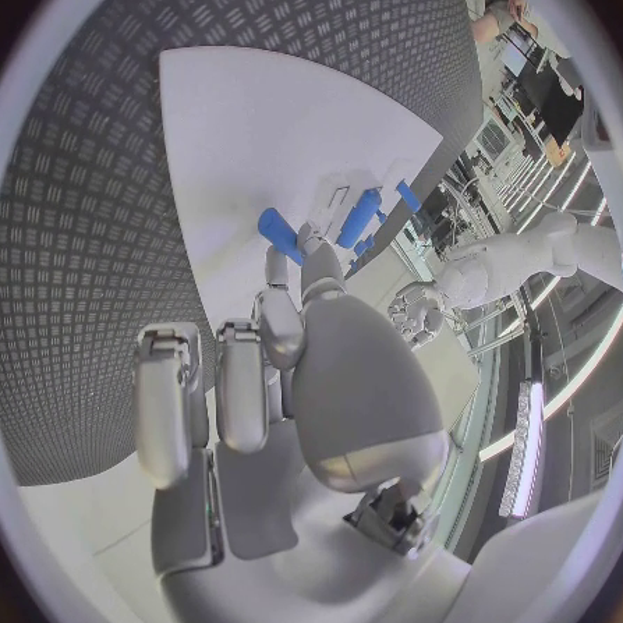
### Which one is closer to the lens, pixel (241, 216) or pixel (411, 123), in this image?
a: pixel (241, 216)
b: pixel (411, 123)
a: pixel (241, 216)

